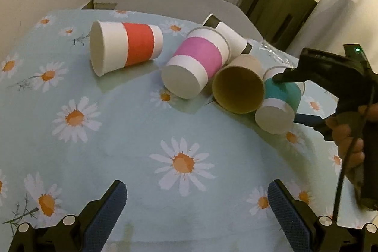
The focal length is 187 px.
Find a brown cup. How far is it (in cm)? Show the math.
Position in the image: (240, 88)
Endpoints: (211, 85), (263, 83)
Size in pixels = sqrt((263 - 211)^2 + (85 - 83)^2) = 52 px
True size ≈ 6.9 cm
Distance = focal length * true size / size in pixels = 187 * 6.9 / 52 = 24.8 cm
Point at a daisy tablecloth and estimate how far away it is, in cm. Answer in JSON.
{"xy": [137, 141], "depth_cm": 19.0}
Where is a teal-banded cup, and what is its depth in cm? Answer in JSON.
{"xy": [280, 101], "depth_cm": 22.4}
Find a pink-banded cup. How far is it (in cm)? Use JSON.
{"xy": [196, 62], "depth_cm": 20.6}
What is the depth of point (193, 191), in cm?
18.0
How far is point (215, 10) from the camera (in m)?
0.60
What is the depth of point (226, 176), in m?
0.20
